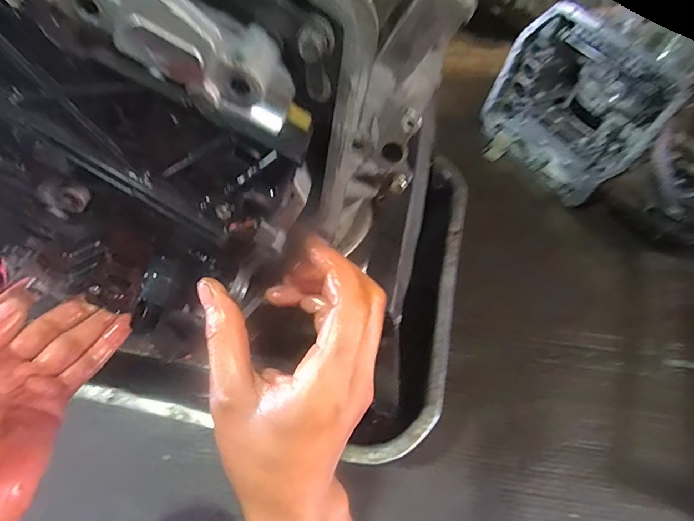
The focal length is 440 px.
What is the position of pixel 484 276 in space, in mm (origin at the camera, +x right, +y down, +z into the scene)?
(250, 29, 799)

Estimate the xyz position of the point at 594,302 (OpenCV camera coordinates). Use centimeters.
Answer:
(42.6, 7.2, 75.0)

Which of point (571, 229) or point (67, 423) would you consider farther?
point (571, 229)

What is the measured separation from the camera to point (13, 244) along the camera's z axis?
0.248 metres

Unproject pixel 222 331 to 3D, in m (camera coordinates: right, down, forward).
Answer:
(-0.065, 0.037, 0.230)

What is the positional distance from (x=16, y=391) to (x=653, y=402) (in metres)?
0.781

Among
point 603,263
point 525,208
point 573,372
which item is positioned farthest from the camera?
point 525,208

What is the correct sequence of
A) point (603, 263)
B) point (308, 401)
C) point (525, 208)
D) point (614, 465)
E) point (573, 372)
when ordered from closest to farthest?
1. point (308, 401)
2. point (614, 465)
3. point (573, 372)
4. point (603, 263)
5. point (525, 208)

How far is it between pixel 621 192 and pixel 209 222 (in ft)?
2.641

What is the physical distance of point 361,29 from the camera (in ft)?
0.532

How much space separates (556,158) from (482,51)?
441mm

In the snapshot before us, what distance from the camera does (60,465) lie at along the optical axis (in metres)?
0.657

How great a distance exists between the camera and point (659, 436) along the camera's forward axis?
64.2cm

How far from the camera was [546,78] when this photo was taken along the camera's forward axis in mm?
907

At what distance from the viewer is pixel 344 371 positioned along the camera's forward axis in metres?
0.211

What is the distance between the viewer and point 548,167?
90.0 centimetres

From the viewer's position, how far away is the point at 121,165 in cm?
18.4

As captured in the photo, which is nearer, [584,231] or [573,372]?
[573,372]

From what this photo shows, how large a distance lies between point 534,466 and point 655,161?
53.5cm

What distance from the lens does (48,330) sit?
30.1 cm

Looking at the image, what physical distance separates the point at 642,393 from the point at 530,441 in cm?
19.6

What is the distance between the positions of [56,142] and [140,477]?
61.8 cm

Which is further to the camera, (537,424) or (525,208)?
(525,208)
